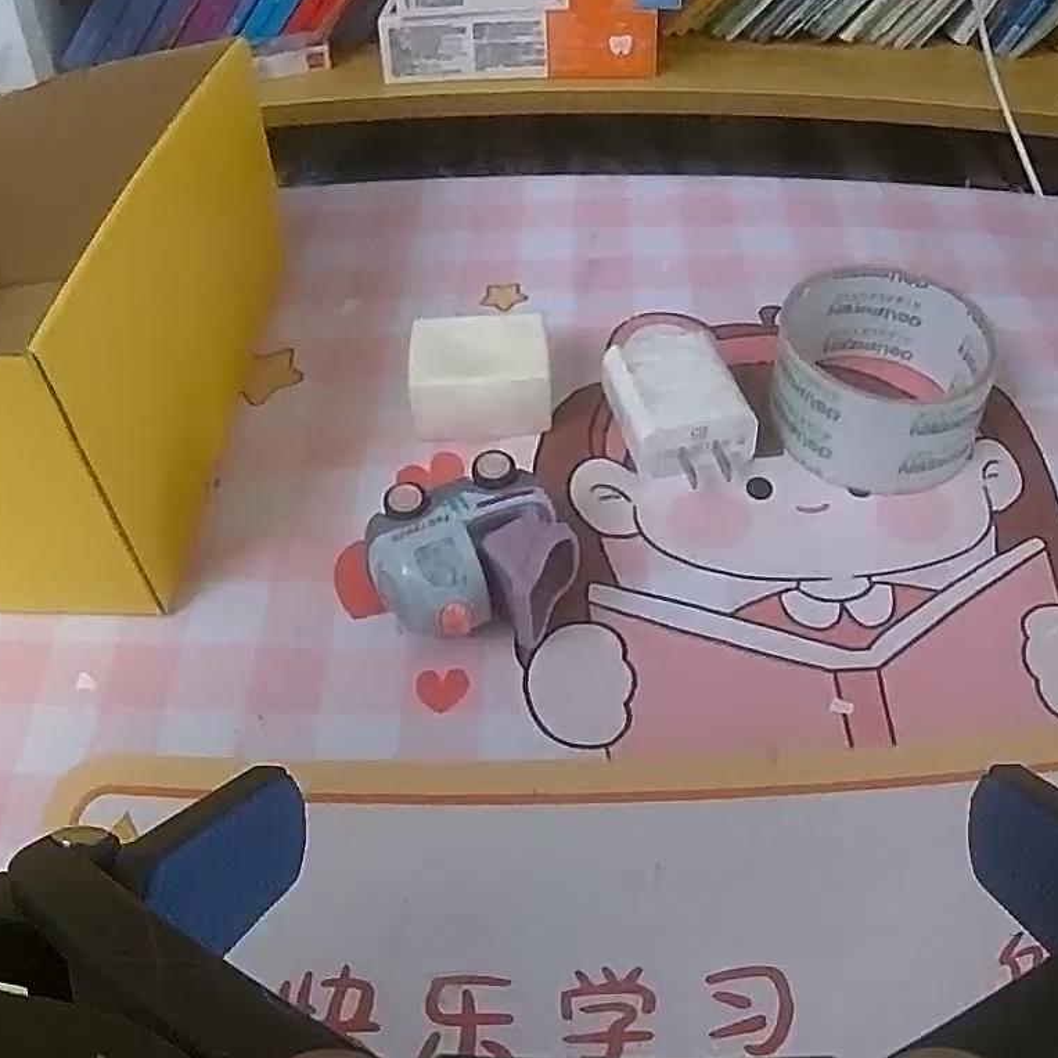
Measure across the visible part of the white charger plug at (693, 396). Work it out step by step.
Real size ≈ 4.6 cm
Opposite edges: (620, 426), (734, 380)
Apparent size = √((734 - 620)² + (426 - 380)²) = 123 px
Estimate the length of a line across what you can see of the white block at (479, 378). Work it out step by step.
Real size ≈ 5.2 cm
Opposite edges: (406, 384), (550, 373)
Apparent size = √((550 - 406)² + (384 - 373)²) = 144 px
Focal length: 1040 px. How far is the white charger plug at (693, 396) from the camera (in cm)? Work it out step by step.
Distance from the camera = focal length · real size / apparent size = 1040 · 4.6 / 123 = 38.9 cm
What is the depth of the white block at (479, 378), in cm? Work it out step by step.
Distance from the camera = focal length · real size / apparent size = 1040 · 5.2 / 144 = 37.6 cm
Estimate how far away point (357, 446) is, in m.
0.386
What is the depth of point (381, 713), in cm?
31.0
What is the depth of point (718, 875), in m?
0.278
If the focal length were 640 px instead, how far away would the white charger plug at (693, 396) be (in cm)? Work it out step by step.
Distance from the camera = focal length · real size / apparent size = 640 · 4.6 / 123 = 23.9 cm
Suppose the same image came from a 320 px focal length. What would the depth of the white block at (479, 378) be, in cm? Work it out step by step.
Distance from the camera = focal length · real size / apparent size = 320 · 5.2 / 144 = 11.6 cm
